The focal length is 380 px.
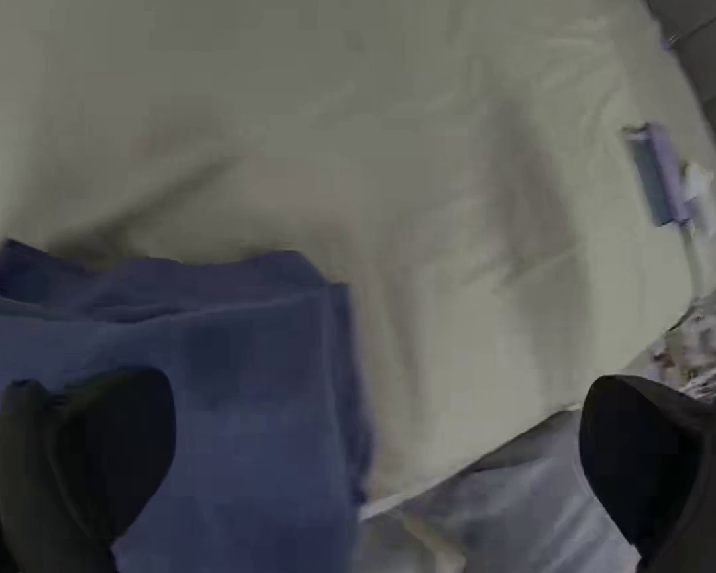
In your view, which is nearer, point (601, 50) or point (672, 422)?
point (672, 422)

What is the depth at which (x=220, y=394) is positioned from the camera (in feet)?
0.507

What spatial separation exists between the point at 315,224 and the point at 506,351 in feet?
0.538

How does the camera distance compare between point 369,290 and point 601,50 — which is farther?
point 601,50

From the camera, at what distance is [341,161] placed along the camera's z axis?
0.216 metres

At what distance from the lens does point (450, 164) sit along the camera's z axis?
0.253 meters

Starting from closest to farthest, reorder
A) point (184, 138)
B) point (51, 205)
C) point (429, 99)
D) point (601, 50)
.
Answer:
point (51, 205)
point (184, 138)
point (429, 99)
point (601, 50)

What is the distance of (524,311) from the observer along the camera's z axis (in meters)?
0.271

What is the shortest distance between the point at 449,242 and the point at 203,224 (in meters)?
0.155

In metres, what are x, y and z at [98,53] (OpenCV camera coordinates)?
(-0.157, -0.124, 0.155)

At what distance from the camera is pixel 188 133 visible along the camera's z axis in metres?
0.178

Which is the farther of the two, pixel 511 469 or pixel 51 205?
pixel 511 469

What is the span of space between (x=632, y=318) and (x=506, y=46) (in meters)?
0.326

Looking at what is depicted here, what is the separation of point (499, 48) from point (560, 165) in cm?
13.3

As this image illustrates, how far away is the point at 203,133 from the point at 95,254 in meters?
0.086

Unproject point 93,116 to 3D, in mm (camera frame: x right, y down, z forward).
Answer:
(-145, -81, 155)

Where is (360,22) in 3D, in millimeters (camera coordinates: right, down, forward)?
(-1, -196, 233)

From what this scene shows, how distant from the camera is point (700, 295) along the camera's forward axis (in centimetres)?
44.0

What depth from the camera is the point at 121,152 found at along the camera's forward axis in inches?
6.37

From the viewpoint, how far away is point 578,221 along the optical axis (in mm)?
314

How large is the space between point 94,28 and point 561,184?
0.395 meters

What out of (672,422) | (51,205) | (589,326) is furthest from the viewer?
(589,326)

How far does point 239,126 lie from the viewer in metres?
0.190
